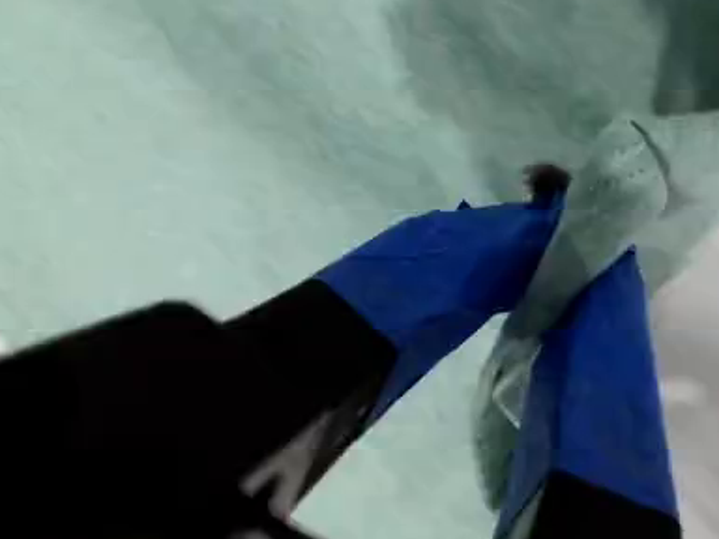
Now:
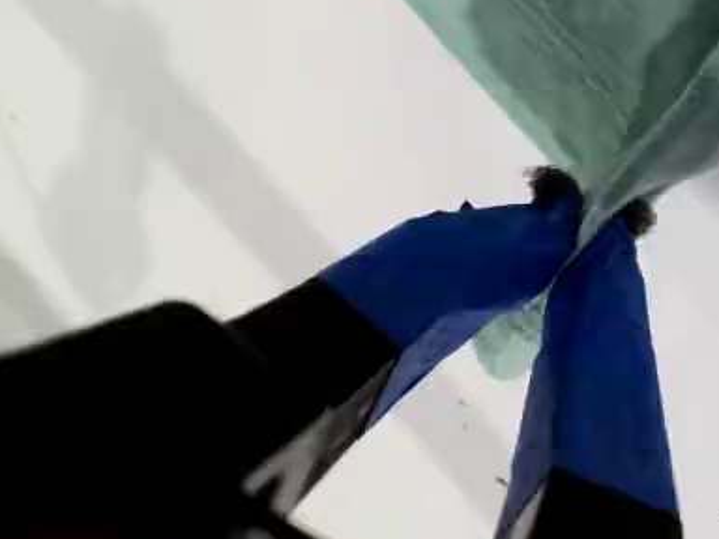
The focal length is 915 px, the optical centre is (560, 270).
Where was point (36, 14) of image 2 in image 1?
out of view
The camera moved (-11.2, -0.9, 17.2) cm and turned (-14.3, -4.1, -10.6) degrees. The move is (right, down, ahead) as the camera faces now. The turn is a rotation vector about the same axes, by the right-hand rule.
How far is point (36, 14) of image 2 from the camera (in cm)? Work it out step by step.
Same point in image 1: out of view, so can't triangulate
Depth: about 26.6 cm
